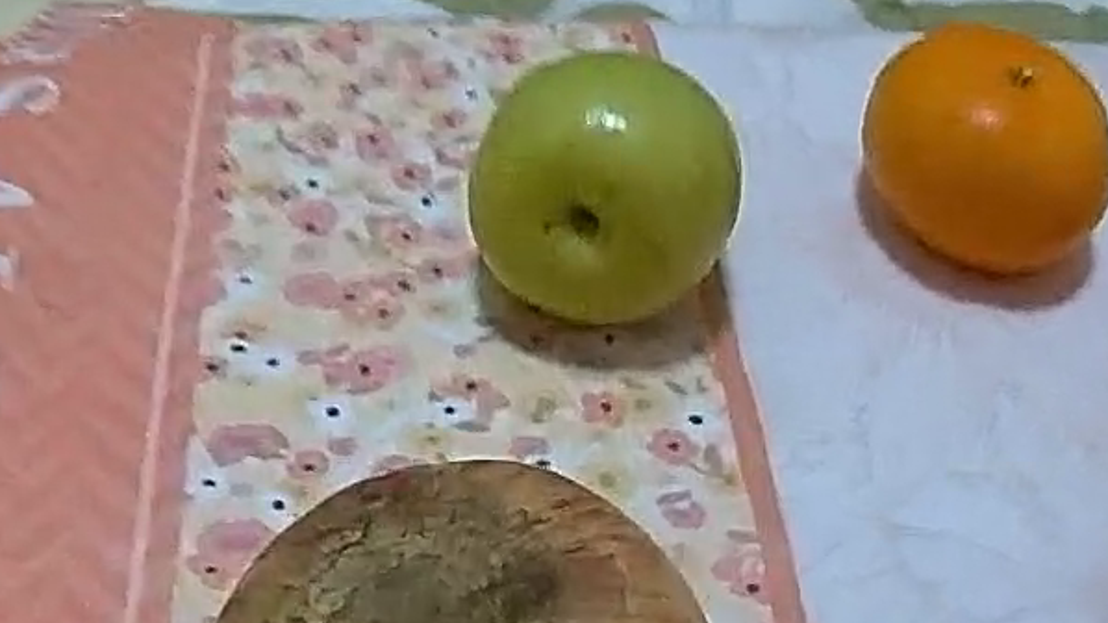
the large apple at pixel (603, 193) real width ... 50 millimeters.
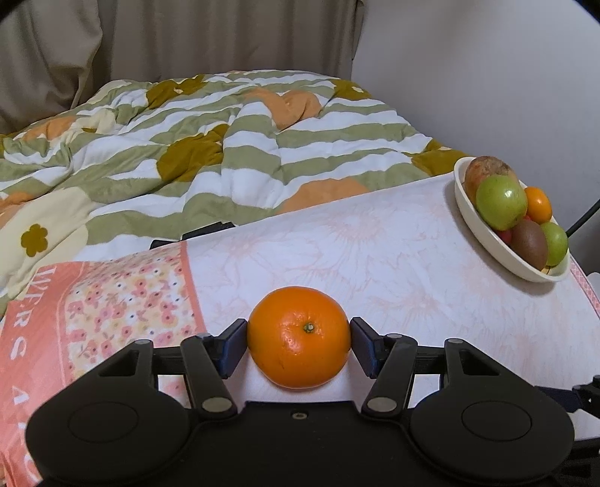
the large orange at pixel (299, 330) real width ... 53 millimeters.
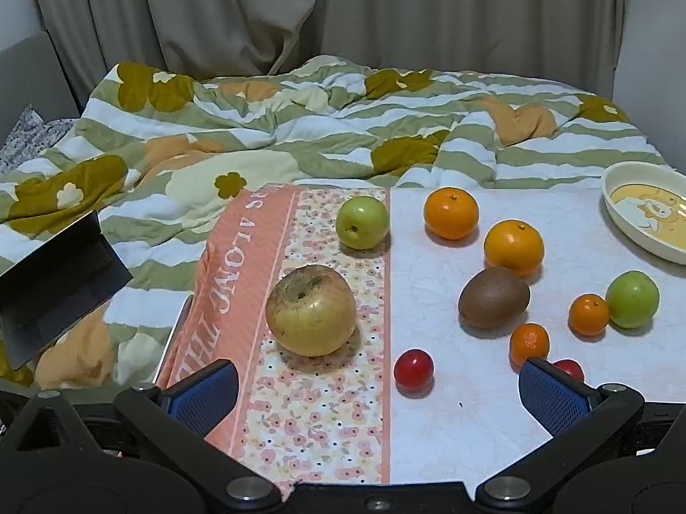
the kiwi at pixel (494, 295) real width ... 61 millimeters.
